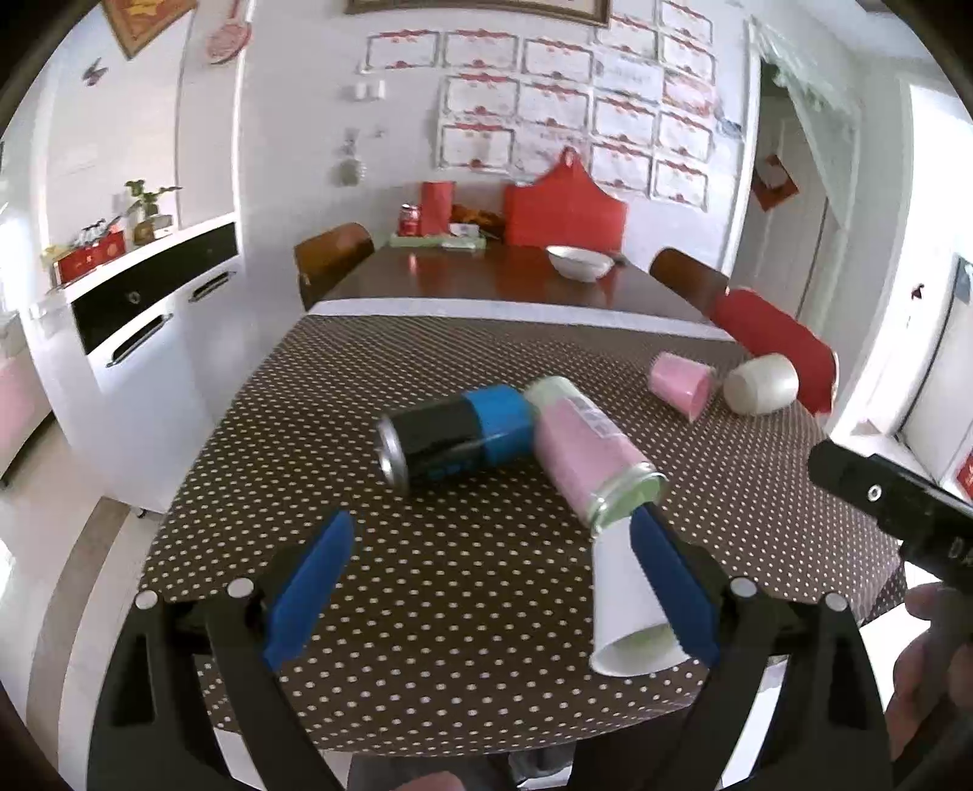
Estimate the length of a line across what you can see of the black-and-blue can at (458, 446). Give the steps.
Real span ≈ 5.7 cm
Edges: (444, 400), (466, 472)
Apparent span = √((466 − 444)² + (472 − 400)²) = 75 px
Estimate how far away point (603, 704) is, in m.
0.16
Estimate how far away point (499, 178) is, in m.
1.19
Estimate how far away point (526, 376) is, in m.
0.45
